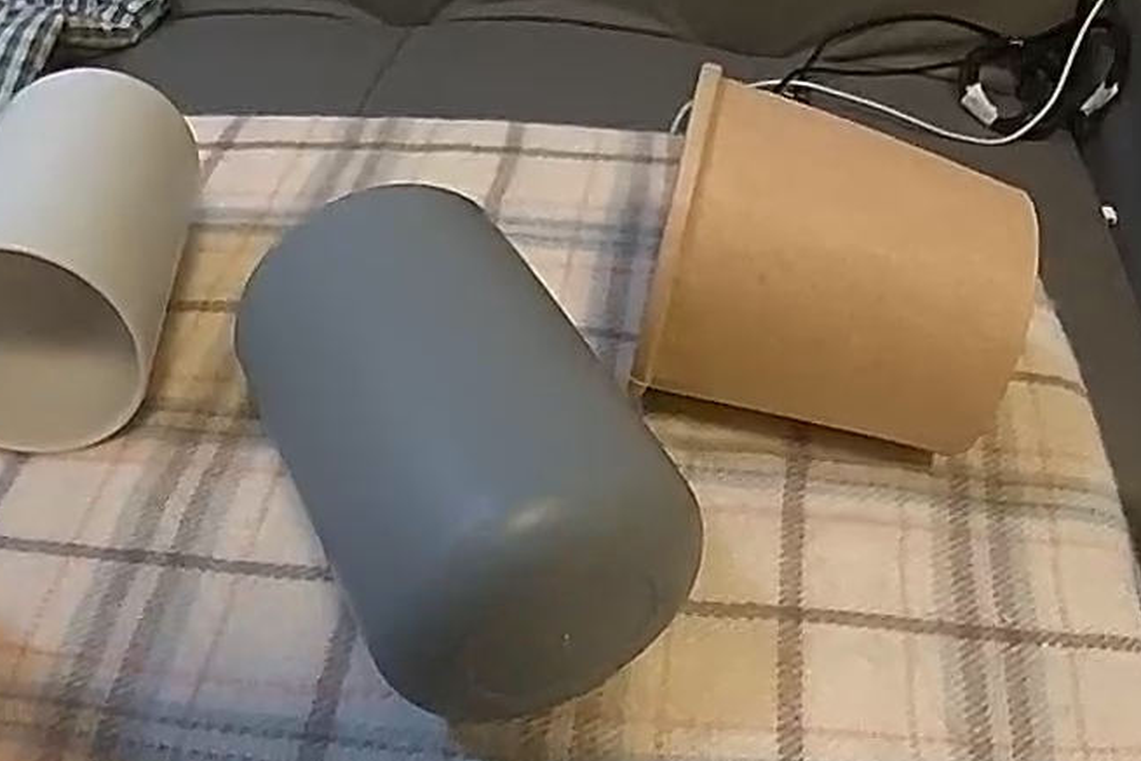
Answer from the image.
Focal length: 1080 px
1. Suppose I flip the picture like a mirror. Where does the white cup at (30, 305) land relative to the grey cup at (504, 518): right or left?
Right
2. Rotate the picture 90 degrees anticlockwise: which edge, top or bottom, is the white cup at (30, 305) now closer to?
Bottom
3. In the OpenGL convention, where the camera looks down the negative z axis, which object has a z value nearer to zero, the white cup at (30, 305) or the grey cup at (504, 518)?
The grey cup
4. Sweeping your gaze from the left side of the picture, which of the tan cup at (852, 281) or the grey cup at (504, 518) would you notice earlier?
The grey cup
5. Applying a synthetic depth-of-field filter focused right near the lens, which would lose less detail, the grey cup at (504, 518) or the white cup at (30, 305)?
The grey cup
